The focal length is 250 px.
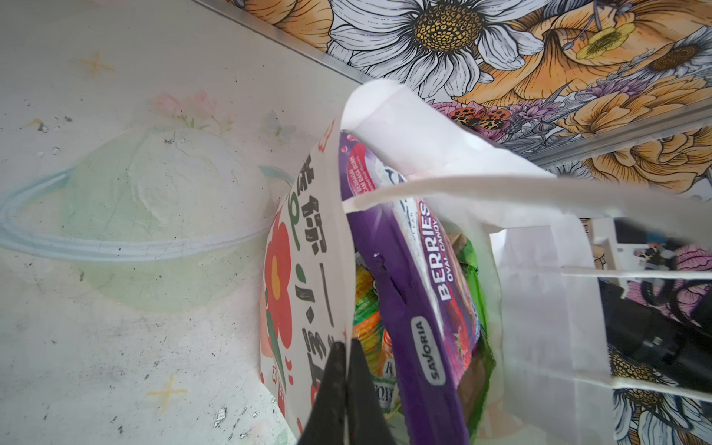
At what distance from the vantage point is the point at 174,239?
0.273 meters

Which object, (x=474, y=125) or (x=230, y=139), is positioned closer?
(x=230, y=139)

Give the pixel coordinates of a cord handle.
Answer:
(462,188)

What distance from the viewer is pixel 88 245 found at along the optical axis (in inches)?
9.36

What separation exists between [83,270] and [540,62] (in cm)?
69.0

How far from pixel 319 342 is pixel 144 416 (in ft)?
0.848

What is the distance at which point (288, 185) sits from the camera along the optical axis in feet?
1.145

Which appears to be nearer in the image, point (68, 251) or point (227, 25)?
point (68, 251)

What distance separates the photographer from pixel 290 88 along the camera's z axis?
374 millimetres

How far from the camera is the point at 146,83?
283 mm

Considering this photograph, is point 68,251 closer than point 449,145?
No

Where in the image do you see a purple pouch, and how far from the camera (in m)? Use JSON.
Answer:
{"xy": [404, 293], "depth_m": 0.119}

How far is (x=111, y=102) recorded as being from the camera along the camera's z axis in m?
0.263

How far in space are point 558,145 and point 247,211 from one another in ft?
2.756

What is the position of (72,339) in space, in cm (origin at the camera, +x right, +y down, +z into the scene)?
(-24.6, 10.5, 22.3)

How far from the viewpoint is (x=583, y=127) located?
618 mm

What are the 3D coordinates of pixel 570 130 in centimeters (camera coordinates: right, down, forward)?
(56.8, -19.9, 63.5)

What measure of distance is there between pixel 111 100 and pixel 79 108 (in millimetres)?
27

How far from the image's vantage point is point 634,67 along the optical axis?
44.0cm
